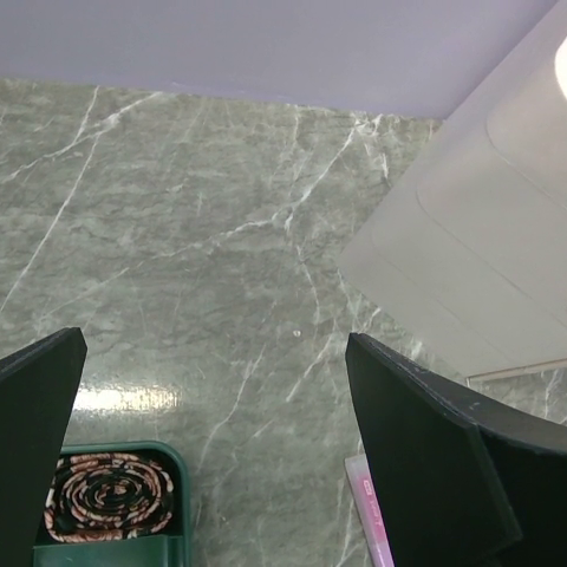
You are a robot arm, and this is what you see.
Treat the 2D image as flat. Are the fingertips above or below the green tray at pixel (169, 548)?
Above
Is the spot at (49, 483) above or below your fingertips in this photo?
Below
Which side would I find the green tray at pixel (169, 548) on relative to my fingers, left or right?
Left
